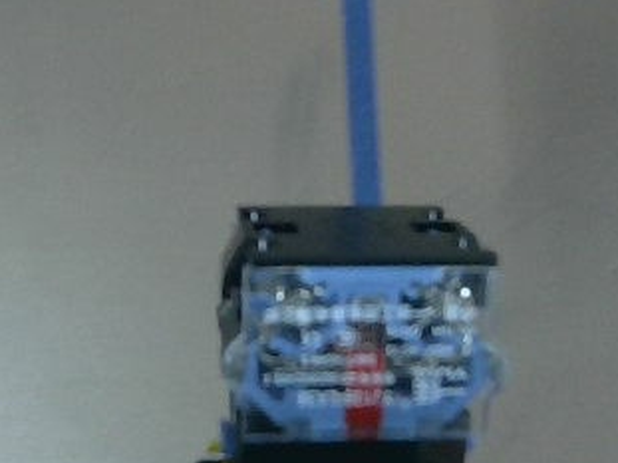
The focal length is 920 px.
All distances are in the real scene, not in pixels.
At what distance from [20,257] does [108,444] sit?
70 millimetres

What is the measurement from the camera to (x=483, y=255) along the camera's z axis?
12.8cm

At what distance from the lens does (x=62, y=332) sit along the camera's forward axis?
31.0 cm

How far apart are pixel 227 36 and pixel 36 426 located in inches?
5.77

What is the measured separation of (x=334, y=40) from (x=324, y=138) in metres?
0.032

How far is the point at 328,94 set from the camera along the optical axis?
1.001 ft

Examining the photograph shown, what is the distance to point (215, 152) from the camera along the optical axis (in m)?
0.306

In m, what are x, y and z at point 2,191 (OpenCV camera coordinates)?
(-0.103, -0.013, 0.306)

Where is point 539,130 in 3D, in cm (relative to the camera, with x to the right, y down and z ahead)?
(7.5, -3.3, 30.7)

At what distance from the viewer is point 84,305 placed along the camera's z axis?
0.309m

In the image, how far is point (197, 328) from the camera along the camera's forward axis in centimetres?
30.9

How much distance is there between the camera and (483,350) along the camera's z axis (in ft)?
0.403

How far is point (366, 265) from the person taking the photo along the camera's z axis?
120mm

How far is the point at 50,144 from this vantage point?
30.5cm

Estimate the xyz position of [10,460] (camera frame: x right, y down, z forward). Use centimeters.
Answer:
(-10.1, 7.8, 31.2)

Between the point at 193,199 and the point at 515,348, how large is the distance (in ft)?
0.385

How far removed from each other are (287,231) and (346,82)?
0.178 meters

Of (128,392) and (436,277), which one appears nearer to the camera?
(436,277)

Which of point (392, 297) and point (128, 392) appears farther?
point (128, 392)

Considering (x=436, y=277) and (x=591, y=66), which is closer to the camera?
(x=436, y=277)

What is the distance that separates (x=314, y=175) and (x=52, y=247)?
0.092m
